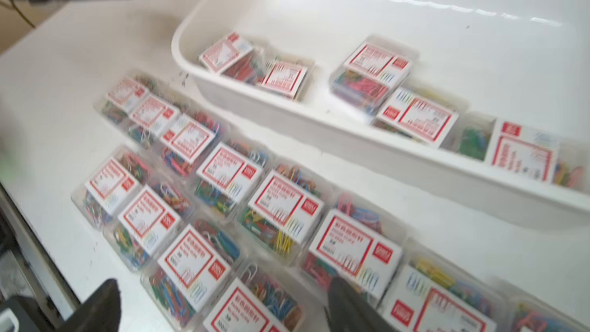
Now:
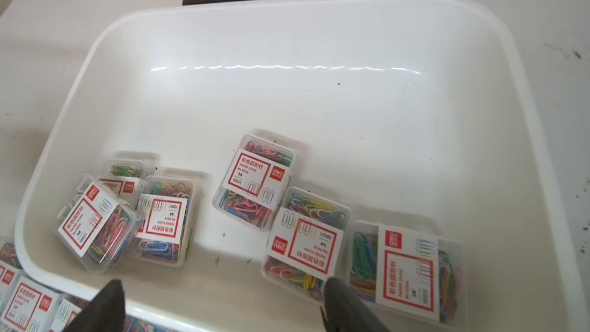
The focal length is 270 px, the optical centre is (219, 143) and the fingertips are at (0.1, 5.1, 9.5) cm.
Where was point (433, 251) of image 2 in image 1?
[555, 144]
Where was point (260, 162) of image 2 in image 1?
[385, 53]
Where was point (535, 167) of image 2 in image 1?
out of view
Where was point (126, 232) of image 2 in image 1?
[250, 75]
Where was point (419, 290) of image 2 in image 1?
[532, 168]
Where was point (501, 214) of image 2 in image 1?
out of view
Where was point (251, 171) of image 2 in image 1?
[374, 58]
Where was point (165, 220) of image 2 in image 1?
[284, 78]
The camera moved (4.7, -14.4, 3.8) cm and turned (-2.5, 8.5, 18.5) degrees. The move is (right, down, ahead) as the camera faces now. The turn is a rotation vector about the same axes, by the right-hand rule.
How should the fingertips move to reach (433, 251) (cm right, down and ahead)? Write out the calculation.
Match in image 1: (555, 144)
Lens distortion: small
Corrected for the turn = (555, 144) rotated by (2.5, -8.5, -18.5) degrees = (455, 47)
Shift in y = 47 - 251 = -204 px
Pixels from centre = 47 - 143 = -96 px
Depth = (focal length * move down - pixels from centre * move ahead) / shift = (270 * (-14.4) - (-96) * 3.8) / (-204) = (-3888 - (-364.8)) / (-204) = -3523.2 / (-204) = 17.3 cm
Right of the camera ≈ 13.7 cm
Down from the camera ≈ 6.5 cm
Offset = (right, down, depth) - fingertips = (13.7, 6.5, 17.3) - (0.1, 5.1, 9.5) = (13.6, 1.4, 7.8) cm
Would closing now pinch that exact spot? no
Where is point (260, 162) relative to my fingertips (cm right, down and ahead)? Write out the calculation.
Match in image 1: (385, 53)
Lens distortion: small
Corrected for the turn = (385, 53) rotated by (2.5, -8.5, -18.5) degrees = (301, 7)
Shift in y = 7 - 162 = -155 px
Pixels from centre = 7 - 143 = -136 px
Depth = (focal length * move down - pixels from centre * move ahead) / shift = (270 * (-14.4) - (-136) * 3.8) / (-155) = (-3888 - (-516.8)) / (-155) = -3371.2 / (-155) = 21.7 cm
Right of the camera = (x - centre x) * depth / focal length = (260 - 219) * 21.7 / 270 = 3.3 cm
Down from the camera = (y - centre y) * depth / focal length = (162 - 143) * 21.7 / 270 = 1.5 cm
Offset = (right, down, depth) - fingertips = (3.3, 1.5, 21.7) - (0.1, 5.1, 9.5) = (3.2, -3.6, 12.2) cm
Would closing now pinch that exact spot? no
